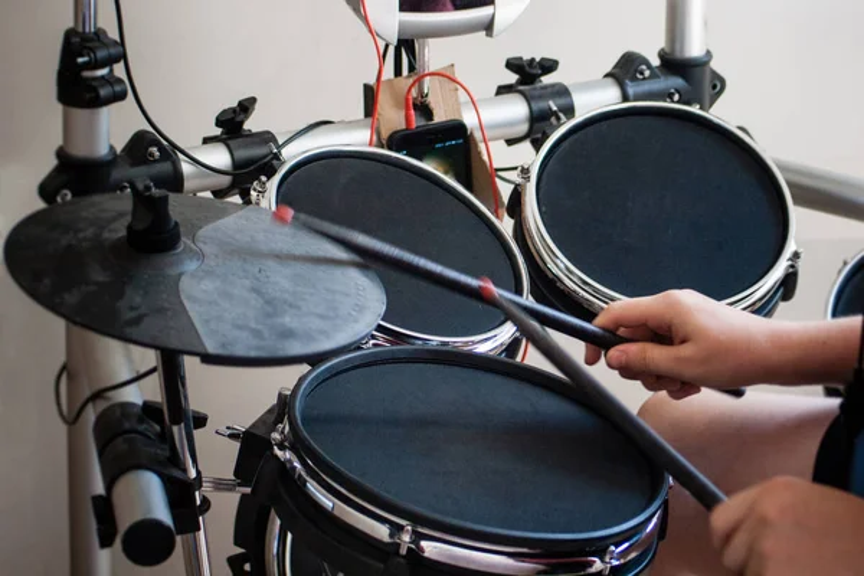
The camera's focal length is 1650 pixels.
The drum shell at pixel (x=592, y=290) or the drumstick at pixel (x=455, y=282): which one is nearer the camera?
Closer: the drumstick
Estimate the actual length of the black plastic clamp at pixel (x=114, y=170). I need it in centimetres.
around 11.7 centimetres
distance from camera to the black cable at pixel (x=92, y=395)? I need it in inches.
It's 49.4 inches away.
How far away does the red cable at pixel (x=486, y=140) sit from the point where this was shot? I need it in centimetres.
Somewhere near 153.9 centimetres.
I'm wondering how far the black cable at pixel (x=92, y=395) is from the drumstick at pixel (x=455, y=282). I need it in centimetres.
Around 32.7 centimetres.
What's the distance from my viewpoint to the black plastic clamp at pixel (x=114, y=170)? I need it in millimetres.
That's 1351 millimetres.
